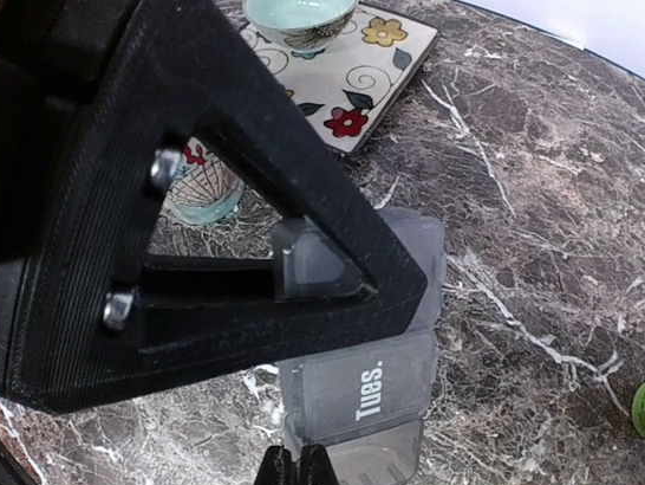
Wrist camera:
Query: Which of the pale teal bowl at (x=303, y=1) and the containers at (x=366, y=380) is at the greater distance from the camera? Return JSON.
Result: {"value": "pale teal bowl"}
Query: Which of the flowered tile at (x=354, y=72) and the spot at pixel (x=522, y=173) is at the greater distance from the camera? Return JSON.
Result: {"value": "flowered tile at (x=354, y=72)"}
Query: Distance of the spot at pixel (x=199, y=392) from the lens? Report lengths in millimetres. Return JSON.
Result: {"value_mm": 287}
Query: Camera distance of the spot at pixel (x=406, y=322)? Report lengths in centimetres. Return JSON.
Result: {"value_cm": 9.1}
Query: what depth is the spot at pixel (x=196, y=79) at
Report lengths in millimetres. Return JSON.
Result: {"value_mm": 46}
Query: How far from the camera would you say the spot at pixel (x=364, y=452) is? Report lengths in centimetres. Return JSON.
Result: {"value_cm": 10.2}
